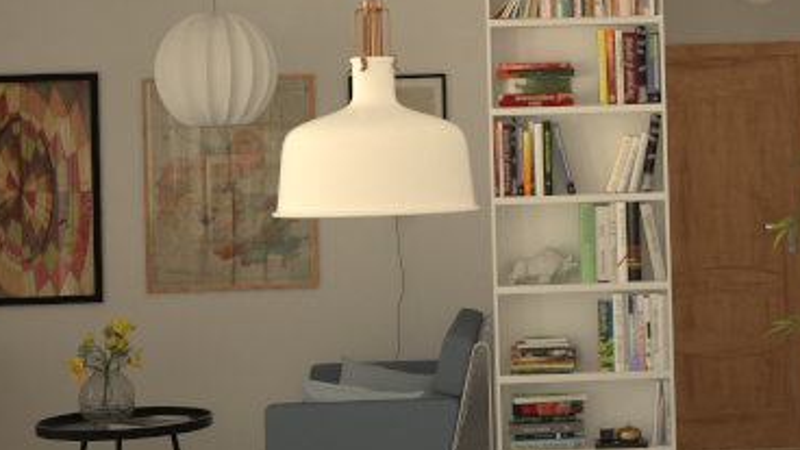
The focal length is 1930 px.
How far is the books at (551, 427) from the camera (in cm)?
779.3
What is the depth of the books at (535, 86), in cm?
783.9
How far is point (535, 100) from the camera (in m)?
7.80
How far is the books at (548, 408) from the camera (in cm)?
779.8
